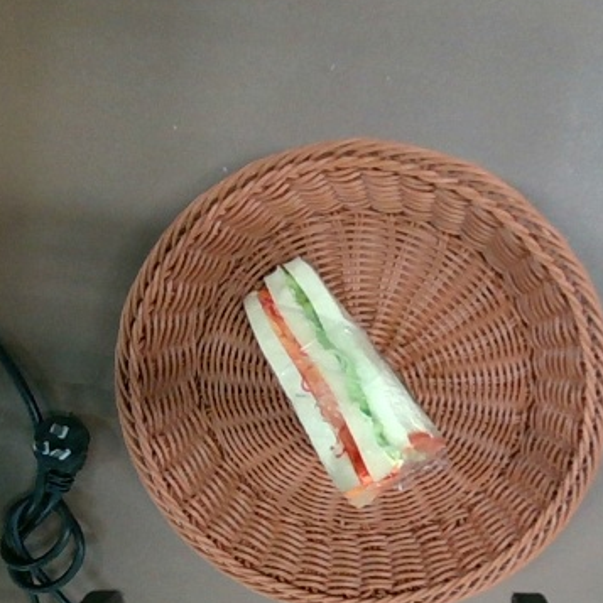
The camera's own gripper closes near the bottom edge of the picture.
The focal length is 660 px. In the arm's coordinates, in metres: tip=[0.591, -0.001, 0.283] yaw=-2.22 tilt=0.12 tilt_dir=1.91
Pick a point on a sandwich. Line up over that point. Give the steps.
Sandwich: at (335, 380)
Where the gripper would land: (367, 405)
Gap right in the picture ≈ -0.017 m
Gap up in the picture ≈ 0.010 m
Picture right, in the arm's axes = (cos(yaw), sin(yaw)) = (cos(-2.22), sin(-2.22)) = (-0.605, -0.797)
Picture up, in the arm's axes = (-sin(yaw), cos(yaw)) = (0.797, -0.605)
Move = gap right · picture right + gap up · picture up = -0.017 · (-0.605, -0.797) + 0.010 · (0.797, -0.605) = (0.018, 0.007) m
Target = tip + move = (0.591, -0.001) + (0.018, 0.007) = (0.609, 0.006) m
Distance to move = √(0.018² + 0.007²) = 0.019 m
Lined up before moving (within 0.02 m)? 0.019 < 0.02, so yes
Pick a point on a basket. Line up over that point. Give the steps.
Basket: at (536, 299)
Where the gripper would land: (367, 405)
Gap right in the picture ≈ 0.096 m
Gap up in the picture ≈ 0.043 m
Picture right, in the arm's axes = (cos(yaw), sin(yaw)) = (cos(-2.22), sin(-2.22)) = (-0.605, -0.797)
Picture up, in the arm's axes = (-sin(yaw), cos(yaw)) = (0.797, -0.605)
Move = gap right · picture right + gap up · picture up = 0.096 · (-0.605, -0.797) + 0.043 · (0.797, -0.605) = (-0.024, -0.103) m
Target = tip + move = (0.591, -0.001) + (-0.024, -0.103) = (0.567, -0.104) m
Distance to move = √((-0.024)² + (-0.103)²) = 0.106 m
Lined up before moving (within 0.02 m)? 0.106 ≥ 0.02, so no
